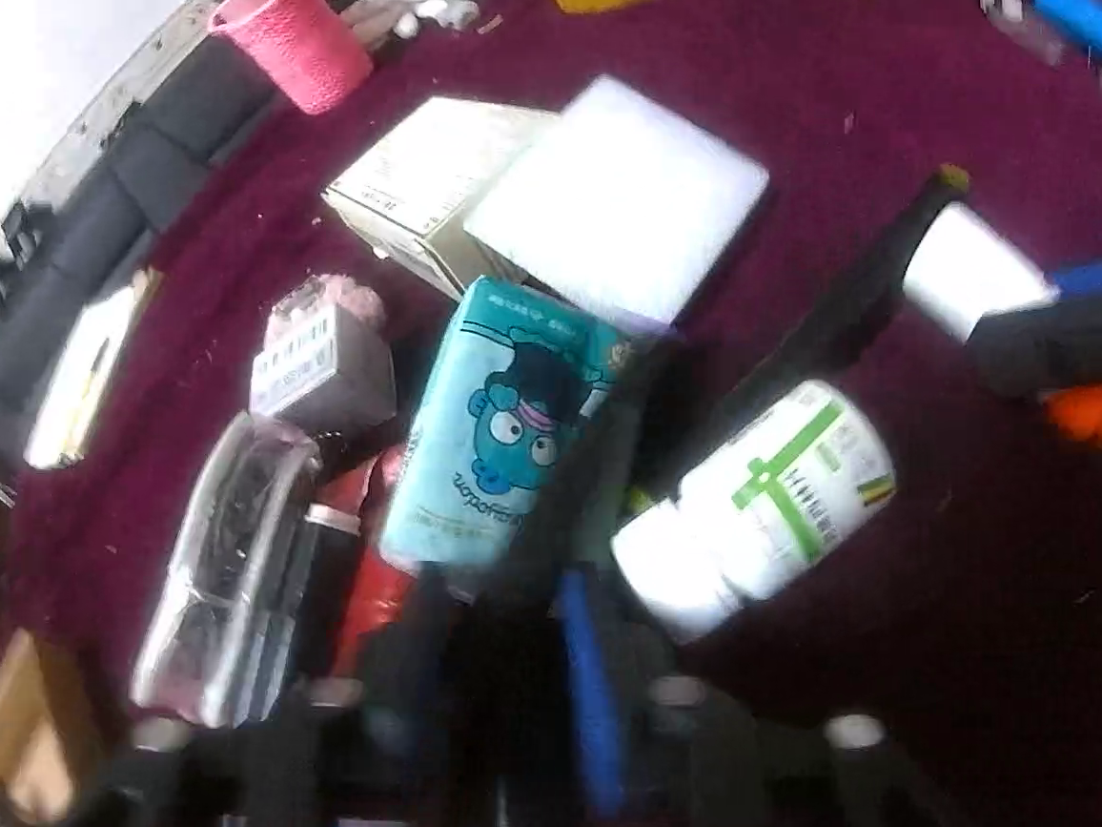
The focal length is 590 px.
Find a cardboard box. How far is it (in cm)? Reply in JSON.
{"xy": [326, 379], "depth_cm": 18.7}
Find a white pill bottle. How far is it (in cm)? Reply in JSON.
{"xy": [807, 473], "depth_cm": 10.2}
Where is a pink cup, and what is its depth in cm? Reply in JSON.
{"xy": [273, 17], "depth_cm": 36.0}
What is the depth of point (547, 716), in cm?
10.2
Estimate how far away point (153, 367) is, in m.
0.372
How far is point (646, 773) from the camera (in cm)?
6.5
